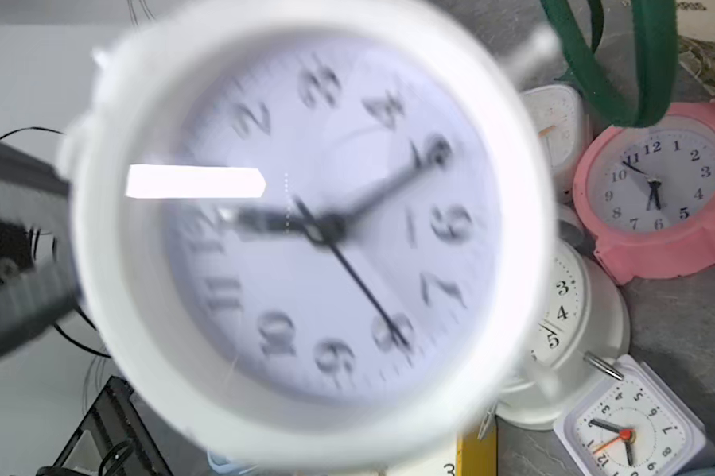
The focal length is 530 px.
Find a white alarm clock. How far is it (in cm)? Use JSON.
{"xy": [631, 435], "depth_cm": 28.1}
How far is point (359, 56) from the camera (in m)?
0.09
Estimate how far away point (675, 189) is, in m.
0.34
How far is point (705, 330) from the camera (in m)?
0.31
